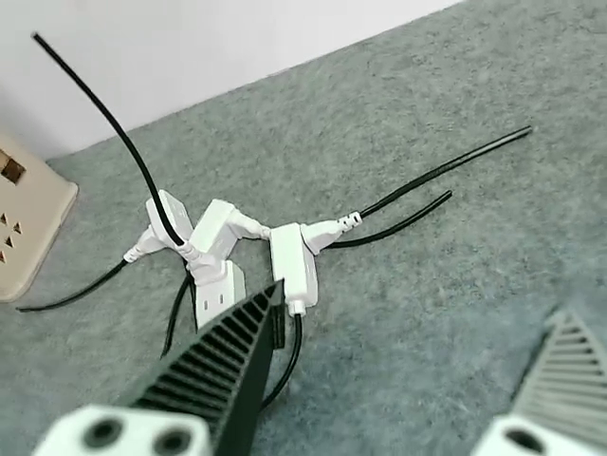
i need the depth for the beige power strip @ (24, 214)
Roughly 16.1 in.

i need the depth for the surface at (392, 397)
Roughly 8.6 in.

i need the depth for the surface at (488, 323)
Roughly 8.7 in.

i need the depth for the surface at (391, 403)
Roughly 8.5 in.

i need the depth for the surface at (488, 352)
Roughly 8.4 in.

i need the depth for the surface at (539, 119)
Roughly 11.2 in.

